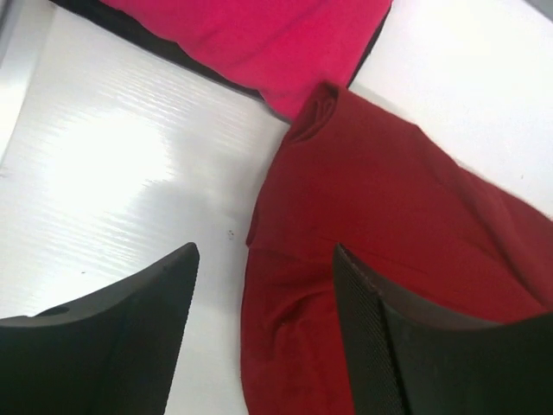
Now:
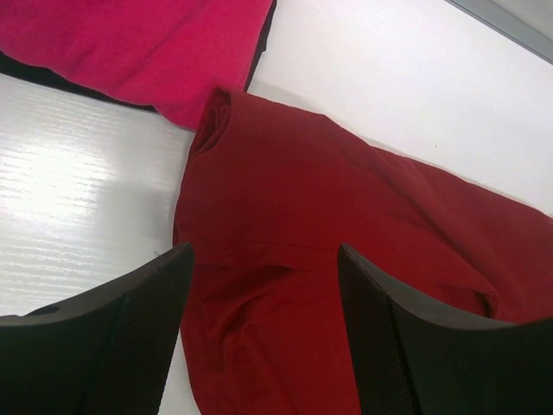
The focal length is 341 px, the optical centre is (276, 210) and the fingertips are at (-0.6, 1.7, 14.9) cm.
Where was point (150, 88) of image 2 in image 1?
[262, 74]
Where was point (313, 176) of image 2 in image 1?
[393, 186]
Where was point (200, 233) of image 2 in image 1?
[277, 219]
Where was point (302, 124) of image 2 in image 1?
[395, 131]
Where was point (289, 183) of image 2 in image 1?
[369, 188]
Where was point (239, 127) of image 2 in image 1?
[338, 122]
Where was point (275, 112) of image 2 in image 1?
[372, 114]
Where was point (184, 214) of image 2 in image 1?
[266, 199]
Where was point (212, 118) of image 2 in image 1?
[314, 110]
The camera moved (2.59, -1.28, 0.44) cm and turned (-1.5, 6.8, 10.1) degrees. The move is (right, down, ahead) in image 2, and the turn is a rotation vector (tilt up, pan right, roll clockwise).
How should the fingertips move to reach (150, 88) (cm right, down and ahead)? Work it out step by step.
Same point in image 1: (262, 74)
Lens distortion: small
With the camera's turn undone = (262, 74) rotated by (1.5, -6.8, -10.1) degrees = (196, 70)
Parallax in x = 196 - 150 = 46 px
Pixels from centre = 196 - 276 = -80 px
Depth = (focal length * move right - pixels from centre * move ahead) / parallax = (341 * 2.59 - (-80) * 0.44) / 46 = (883.19 - (-35.2)) / 46 = 918.39 / 46 = 20.0 cm
Right of the camera = (x - centre x) * depth / focal length = (150 - 276) * 20.0 / 341 = -7.4 cm
Down from the camera = (y - centre y) * depth / focal length = (88 - 210) * 20.0 / 341 = -7.2 cm
From the fingertips = (right, down, depth) - fingertips = (-7.4, -7.2, 20.0) - (-0.6, 1.7, 14.9) = (-6.8, -8.9, 5.1) cm
Between the fingers? no
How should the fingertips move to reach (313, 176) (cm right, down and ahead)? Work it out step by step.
Same point in image 1: (393, 186)
Lens distortion: small
With the camera's turn undone = (393, 186) rotated by (1.5, -6.8, -10.1) degrees = (343, 162)
Parallax in x = 343 - 313 = 30 px
Pixels from centre = 343 - 276 = 67 px
Depth = (focal length * move right - pixels from centre * move ahead) / parallax = (341 * 2.59 - 67 * 0.44) / 30 = (883.19 - 29.48) / 30 = 853.71 / 30 = 28.5 cm
Right of the camera = (x - centre x) * depth / focal length = (313 - 276) * 28.5 / 341 = 3.1 cm
Down from the camera = (y - centre y) * depth / focal length = (176 - 210) * 28.5 / 341 = -2.8 cm
From the fingertips = (right, down, depth) - fingertips = (3.1, -2.8, 28.5) - (-0.6, 1.7, 14.9) = (3.7, -4.5, 13.6) cm
Between the fingers? no
